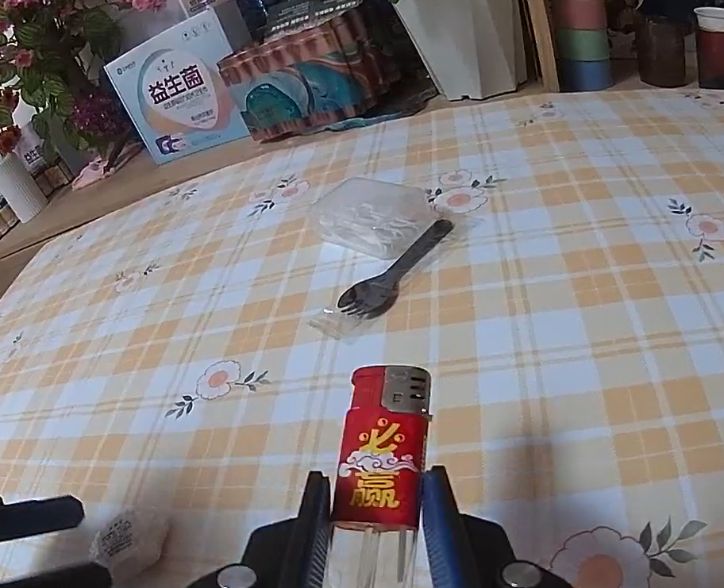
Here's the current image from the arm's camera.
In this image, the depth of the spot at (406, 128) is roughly 20 in.
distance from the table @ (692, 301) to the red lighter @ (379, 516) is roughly 8 in
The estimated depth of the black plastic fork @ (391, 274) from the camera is 12 in.
